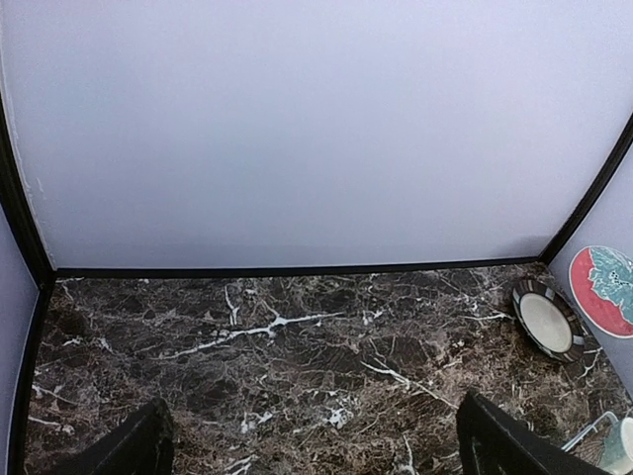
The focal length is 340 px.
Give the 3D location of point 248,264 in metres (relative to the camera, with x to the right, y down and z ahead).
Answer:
(-0.100, 0.043, 0.561)

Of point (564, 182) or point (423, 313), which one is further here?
point (564, 182)

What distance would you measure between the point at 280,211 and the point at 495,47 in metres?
0.404

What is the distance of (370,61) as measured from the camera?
0.372 m

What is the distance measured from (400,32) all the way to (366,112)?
116mm

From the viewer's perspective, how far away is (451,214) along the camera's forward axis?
0.600 m

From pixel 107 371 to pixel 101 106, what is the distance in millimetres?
325

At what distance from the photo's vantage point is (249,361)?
1.393 ft

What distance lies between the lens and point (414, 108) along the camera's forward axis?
43.0 centimetres

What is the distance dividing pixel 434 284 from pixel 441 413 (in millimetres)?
262

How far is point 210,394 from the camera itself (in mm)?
376

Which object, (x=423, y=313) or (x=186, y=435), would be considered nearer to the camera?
(x=186, y=435)

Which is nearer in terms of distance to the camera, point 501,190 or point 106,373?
point 106,373

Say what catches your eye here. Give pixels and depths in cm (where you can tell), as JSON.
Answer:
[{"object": "black-rimmed plate", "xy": [544, 323], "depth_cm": 58.8}, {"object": "held plate", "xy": [603, 291]}, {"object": "table", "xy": [297, 355], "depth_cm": 44.8}]

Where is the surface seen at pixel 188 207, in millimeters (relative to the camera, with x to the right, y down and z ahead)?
(-169, -44, 457)

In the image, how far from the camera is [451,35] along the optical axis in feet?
1.185

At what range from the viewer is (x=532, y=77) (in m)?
0.425

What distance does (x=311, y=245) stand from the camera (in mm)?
567
